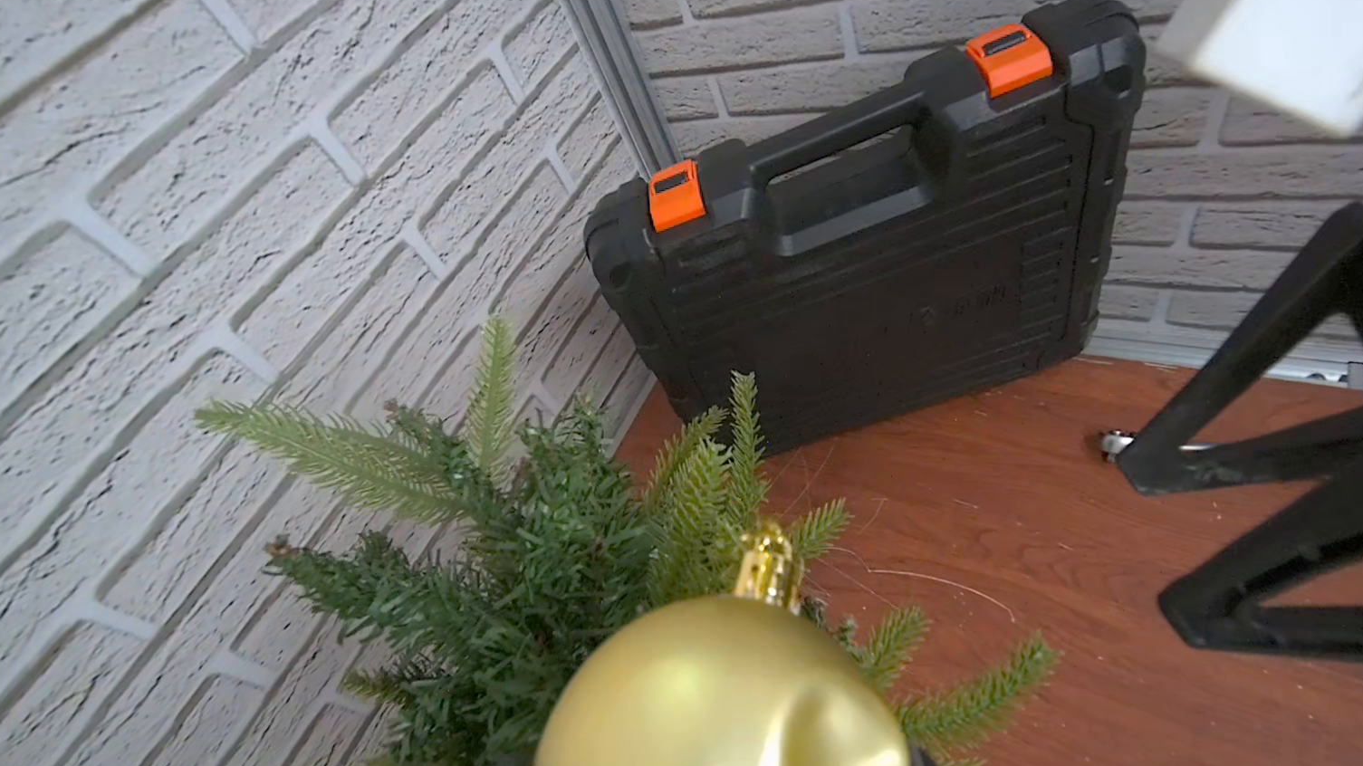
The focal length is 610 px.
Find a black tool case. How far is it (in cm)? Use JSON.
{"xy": [886, 276], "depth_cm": 48.1}
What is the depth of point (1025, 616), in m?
0.47
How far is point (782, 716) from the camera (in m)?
0.08
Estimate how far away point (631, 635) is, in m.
0.09
